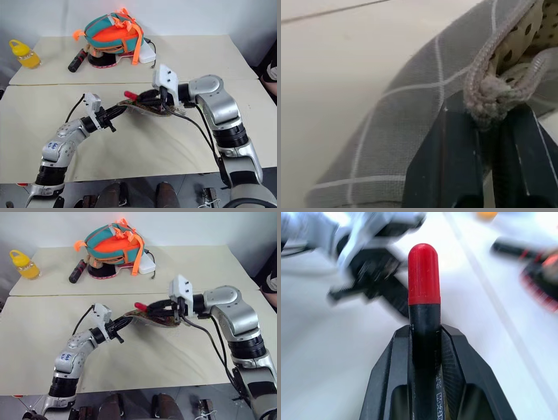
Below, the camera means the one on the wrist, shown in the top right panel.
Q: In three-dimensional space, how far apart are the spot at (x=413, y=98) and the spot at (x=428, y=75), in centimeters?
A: roughly 1.2 centimeters
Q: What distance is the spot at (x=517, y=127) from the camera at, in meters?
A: roughly 0.067 meters
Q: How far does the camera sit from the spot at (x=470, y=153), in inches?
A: roughly 2.5 inches
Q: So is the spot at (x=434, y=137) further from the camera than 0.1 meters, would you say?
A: no
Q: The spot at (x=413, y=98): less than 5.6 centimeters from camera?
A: no
